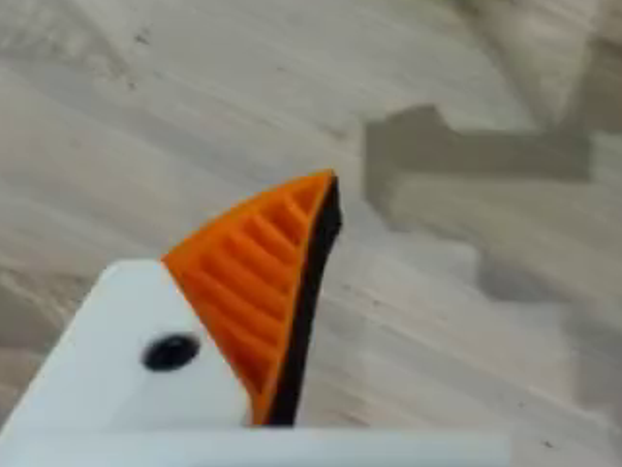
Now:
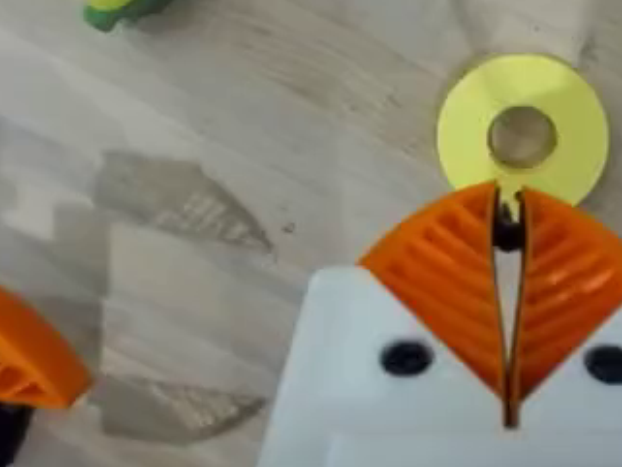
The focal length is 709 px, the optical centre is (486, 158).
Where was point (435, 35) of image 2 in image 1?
out of view
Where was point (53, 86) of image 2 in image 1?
out of view
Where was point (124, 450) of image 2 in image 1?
out of view
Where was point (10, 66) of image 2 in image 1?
out of view
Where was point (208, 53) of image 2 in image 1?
out of view
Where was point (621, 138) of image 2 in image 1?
out of view
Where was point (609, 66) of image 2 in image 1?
out of view
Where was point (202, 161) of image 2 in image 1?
out of view
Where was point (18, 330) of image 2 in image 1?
out of view
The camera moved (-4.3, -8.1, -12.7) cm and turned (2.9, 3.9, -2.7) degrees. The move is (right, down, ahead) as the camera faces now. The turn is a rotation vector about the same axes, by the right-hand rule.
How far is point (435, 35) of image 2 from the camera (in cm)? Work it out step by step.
In image 1: out of view, so can't triangulate
Depth: about 37.1 cm
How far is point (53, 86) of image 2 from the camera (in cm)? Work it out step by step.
In image 1: out of view, so can't triangulate
Depth: about 39.1 cm
